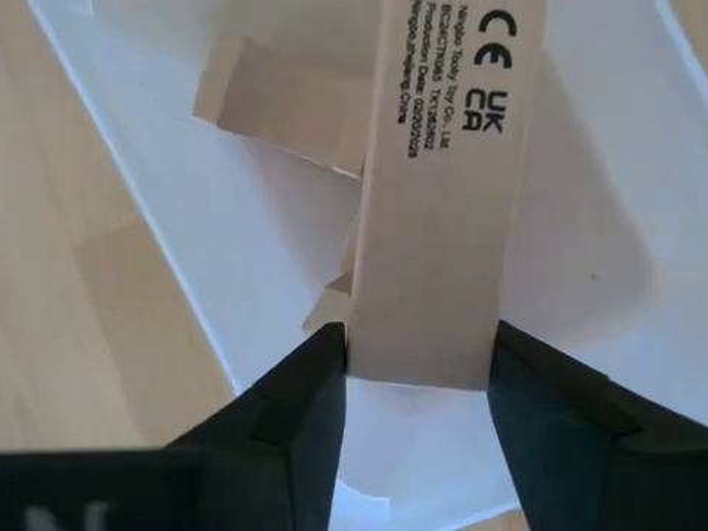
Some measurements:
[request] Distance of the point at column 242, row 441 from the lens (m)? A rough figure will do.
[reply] Looks like 0.06 m.
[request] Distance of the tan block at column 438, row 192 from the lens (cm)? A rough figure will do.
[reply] Roughly 9 cm.
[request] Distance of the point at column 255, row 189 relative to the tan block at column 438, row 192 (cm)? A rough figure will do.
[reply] Estimated: 11 cm.
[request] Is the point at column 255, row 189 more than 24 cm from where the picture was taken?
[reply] No.
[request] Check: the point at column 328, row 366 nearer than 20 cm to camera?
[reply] Yes.
